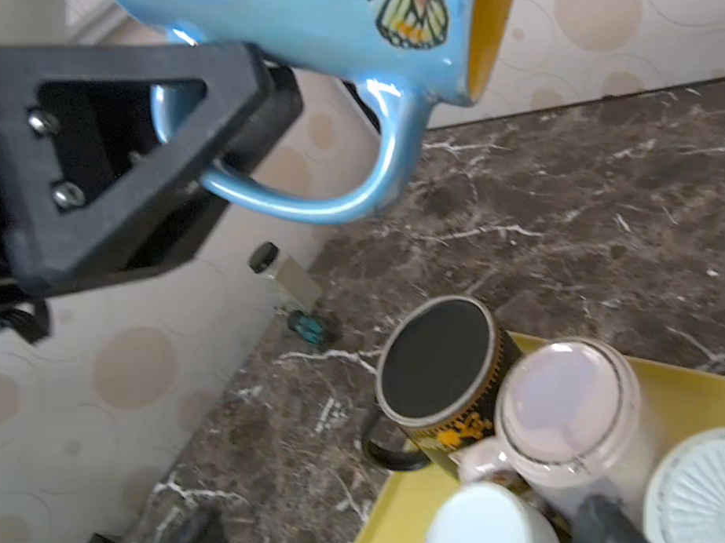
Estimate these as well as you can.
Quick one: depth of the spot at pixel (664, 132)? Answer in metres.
0.533
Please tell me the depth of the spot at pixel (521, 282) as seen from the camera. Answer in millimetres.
533
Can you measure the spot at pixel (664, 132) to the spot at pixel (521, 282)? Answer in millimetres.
219
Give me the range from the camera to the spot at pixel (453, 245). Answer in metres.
0.642
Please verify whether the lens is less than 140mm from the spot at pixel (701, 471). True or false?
False.
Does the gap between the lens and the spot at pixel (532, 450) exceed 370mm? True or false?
False.
